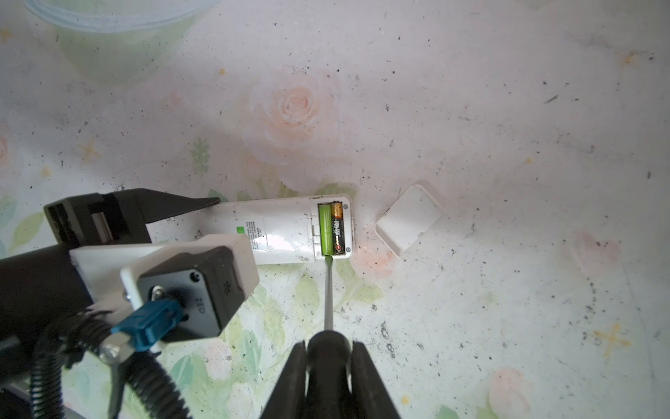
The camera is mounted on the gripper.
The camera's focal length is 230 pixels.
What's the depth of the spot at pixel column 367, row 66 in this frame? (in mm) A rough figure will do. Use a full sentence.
Relative to the camera, the spot at pixel column 367, row 66 sits at a depth of 217 millimeters.
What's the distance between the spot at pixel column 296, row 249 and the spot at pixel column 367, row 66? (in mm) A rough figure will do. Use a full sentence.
The 3D distance between the spot at pixel column 296, row 249 and the spot at pixel column 367, row 66 comes to 171 millimeters.
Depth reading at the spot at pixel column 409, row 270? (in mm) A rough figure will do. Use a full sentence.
The estimated depth of the spot at pixel column 409, row 270 from the camera is 211 millimeters.
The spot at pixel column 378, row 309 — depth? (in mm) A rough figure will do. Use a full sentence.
From the viewpoint of this photo, the spot at pixel column 378, row 309 is 215 millimeters away.
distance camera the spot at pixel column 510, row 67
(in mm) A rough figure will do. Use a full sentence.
Along the camera's viewing axis, the spot at pixel column 510, row 67 is 199 millimeters out.
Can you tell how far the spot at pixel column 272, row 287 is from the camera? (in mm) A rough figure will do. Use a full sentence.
In camera coordinates, the spot at pixel column 272, row 287 has a depth of 230 millimeters.
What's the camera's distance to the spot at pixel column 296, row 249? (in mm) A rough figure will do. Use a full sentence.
From the lens, the spot at pixel column 296, row 249 is about 207 millimeters away.
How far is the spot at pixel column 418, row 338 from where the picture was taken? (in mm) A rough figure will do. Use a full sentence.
The image puts the spot at pixel column 418, row 338 at a depth of 210 millimeters.
